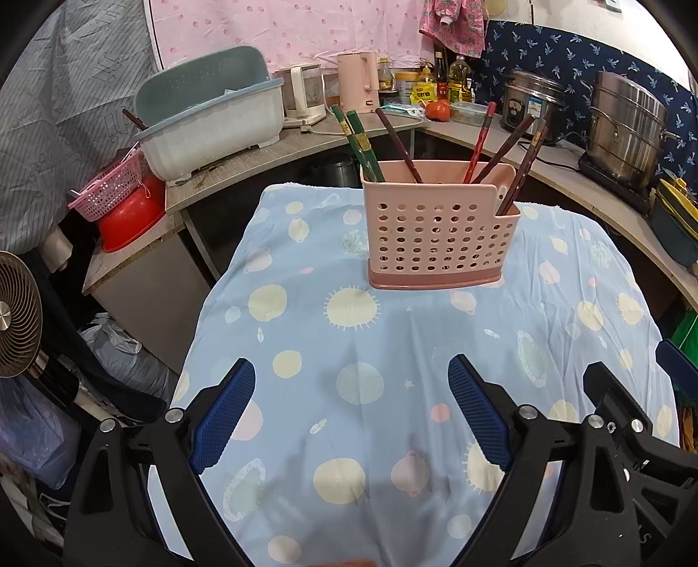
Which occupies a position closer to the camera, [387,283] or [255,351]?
[255,351]

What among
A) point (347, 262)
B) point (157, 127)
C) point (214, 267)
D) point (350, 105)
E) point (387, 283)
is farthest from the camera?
point (350, 105)

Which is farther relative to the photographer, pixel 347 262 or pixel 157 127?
pixel 157 127

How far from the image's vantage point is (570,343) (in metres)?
0.248

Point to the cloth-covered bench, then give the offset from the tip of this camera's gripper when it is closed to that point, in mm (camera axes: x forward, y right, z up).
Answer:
[393,349], offset (156, 48, -38)

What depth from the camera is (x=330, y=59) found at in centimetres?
76.4

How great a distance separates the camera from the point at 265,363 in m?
0.283

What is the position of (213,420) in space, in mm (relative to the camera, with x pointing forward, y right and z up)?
(67, -42, -42)

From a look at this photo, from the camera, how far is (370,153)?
0.701ft

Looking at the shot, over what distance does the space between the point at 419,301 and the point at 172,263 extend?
0.626m

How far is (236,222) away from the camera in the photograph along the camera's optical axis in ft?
2.805

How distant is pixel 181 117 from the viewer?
0.437 metres

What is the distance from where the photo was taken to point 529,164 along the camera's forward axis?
252mm

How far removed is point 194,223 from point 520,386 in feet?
2.386

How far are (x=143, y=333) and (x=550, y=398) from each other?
3.202ft

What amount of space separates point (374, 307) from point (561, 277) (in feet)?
0.976

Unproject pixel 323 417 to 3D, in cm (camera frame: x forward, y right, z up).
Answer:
(24.0, -2.6, -13.2)

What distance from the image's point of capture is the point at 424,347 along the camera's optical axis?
0.930 feet
